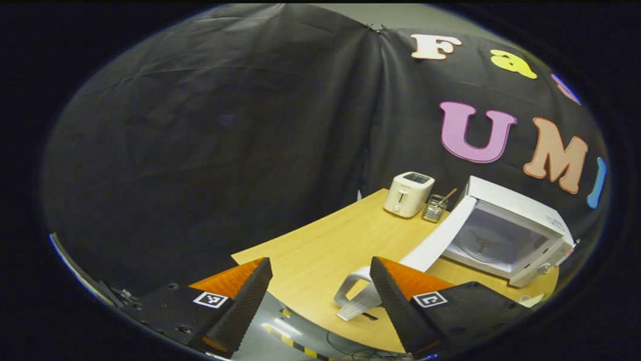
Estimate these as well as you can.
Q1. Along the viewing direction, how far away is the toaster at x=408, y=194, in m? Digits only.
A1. 0.595

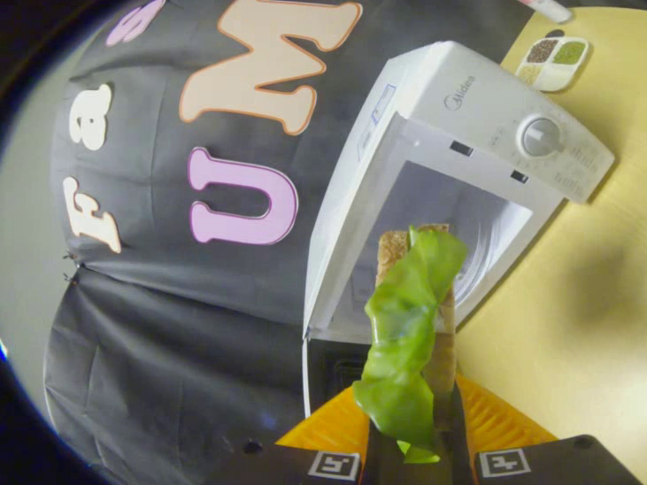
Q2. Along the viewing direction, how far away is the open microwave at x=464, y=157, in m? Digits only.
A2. 0.226

